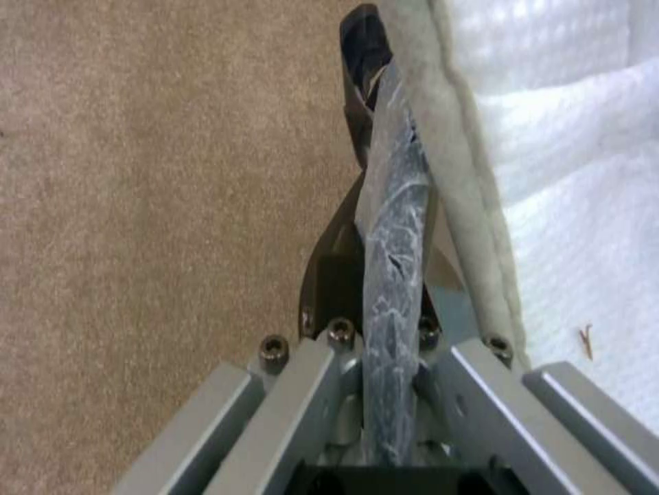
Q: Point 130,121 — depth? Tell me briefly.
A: That's 43.4 centimetres.
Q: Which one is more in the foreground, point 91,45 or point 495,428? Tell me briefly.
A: It's point 495,428.
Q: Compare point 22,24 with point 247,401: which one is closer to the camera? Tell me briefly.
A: That would be point 247,401.
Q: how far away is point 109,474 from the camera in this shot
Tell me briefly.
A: It's roughly 33.3 centimetres from the lens.
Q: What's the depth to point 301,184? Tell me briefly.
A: It's roughly 45.1 centimetres from the lens.
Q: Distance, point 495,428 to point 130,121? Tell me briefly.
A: About 49.1 centimetres apart.
